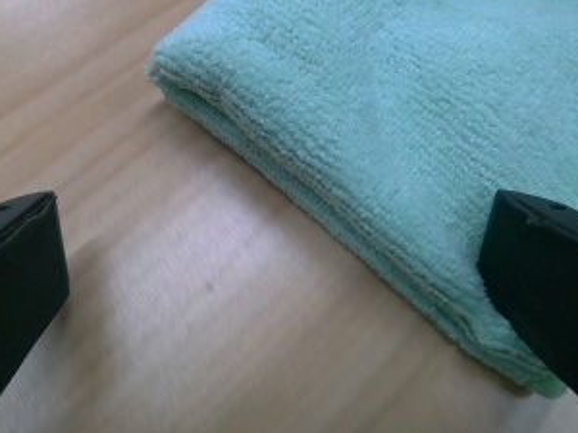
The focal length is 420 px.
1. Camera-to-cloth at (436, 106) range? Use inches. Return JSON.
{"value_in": 3.7}
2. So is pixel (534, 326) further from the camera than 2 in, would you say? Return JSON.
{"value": true}
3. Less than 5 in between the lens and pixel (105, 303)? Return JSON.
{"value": true}
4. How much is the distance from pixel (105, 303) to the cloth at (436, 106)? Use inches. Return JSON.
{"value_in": 3.4}
